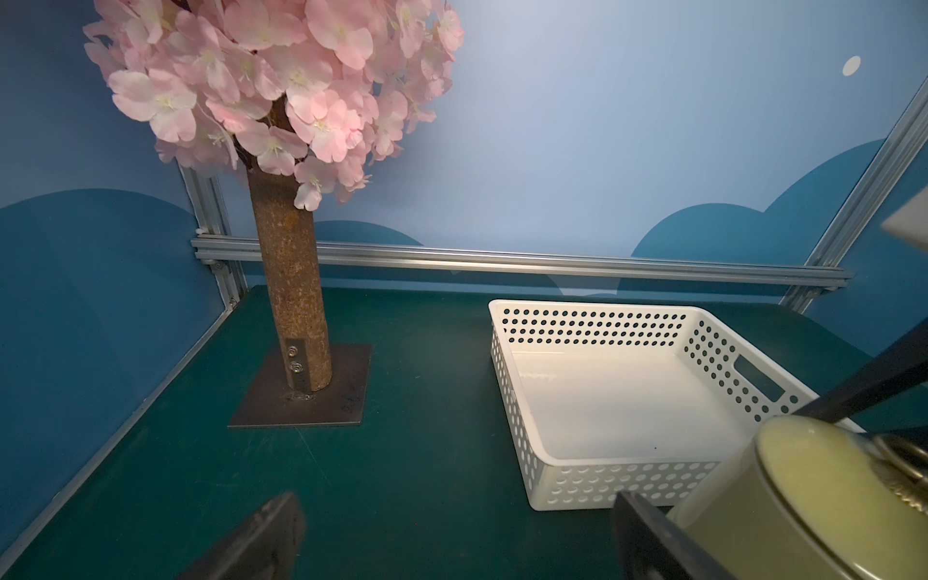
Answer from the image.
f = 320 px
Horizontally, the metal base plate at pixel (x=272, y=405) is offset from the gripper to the left.
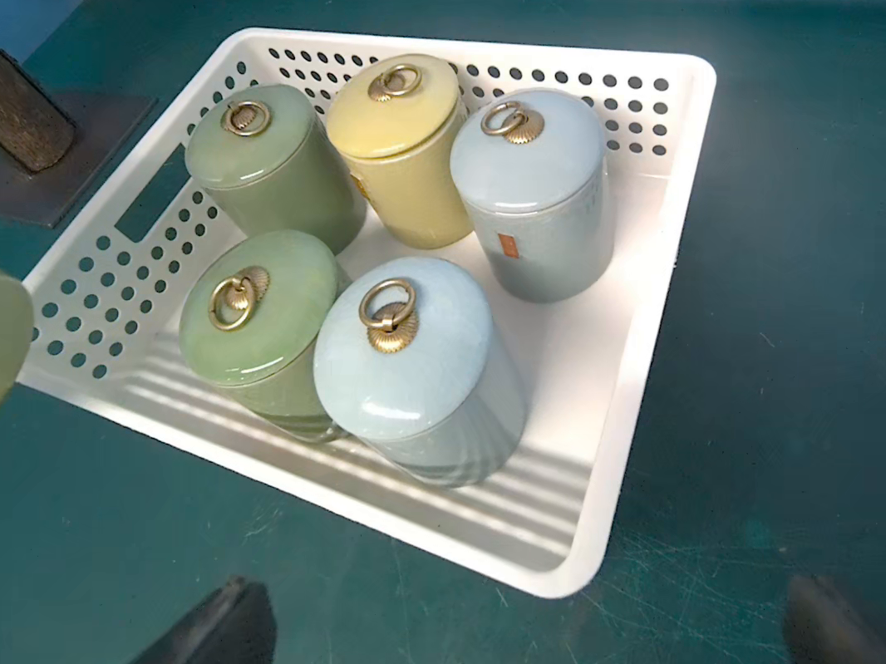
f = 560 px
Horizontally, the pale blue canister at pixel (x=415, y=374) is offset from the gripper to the left.
